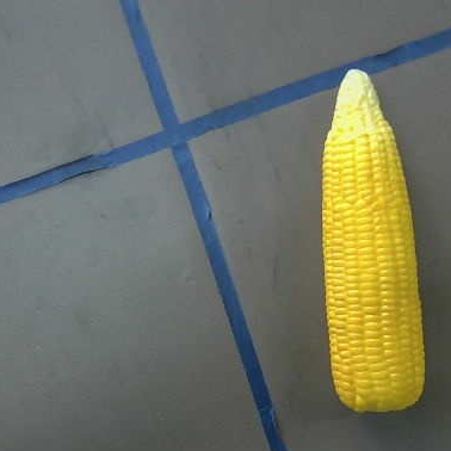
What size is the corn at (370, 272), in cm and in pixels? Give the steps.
Real size: about 18.1 cm
Endpoints: (356, 70), (381, 410)
Apparent size = sqrt((381 - 356)^2 + (410 - 70)^2) = 341 px
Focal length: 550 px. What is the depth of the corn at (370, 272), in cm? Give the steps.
Distance = focal length * real size / apparent size = 550 * 18.1 / 341 = 29.2 cm
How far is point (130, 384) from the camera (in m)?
0.35
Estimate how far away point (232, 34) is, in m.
0.32
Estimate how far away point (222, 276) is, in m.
0.33
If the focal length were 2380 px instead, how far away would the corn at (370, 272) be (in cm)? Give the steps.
Distance = focal length * real size / apparent size = 2380 * 18.1 / 341 = 126.3 cm
